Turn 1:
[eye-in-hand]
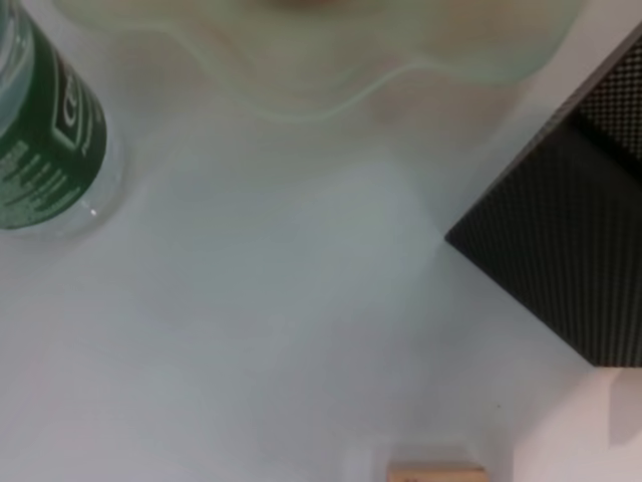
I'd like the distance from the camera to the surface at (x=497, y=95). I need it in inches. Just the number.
9.4
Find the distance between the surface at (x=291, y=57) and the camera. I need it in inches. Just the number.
9.4
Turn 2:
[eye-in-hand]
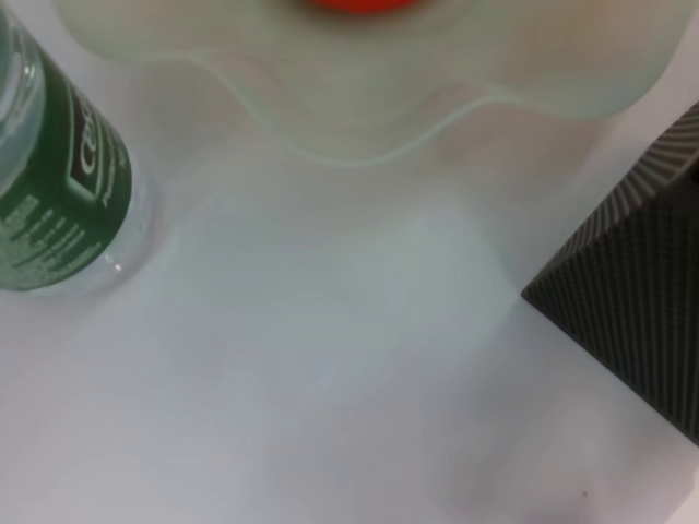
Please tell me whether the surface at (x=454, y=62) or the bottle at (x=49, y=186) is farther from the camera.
surface at (x=454, y=62)
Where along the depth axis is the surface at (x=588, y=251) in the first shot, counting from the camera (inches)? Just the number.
6.0
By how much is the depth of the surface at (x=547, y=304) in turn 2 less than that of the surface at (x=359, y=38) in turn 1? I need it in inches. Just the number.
1.6
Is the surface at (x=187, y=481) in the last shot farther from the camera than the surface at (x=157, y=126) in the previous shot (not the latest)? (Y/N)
N
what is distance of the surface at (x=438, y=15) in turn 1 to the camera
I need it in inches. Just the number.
9.5
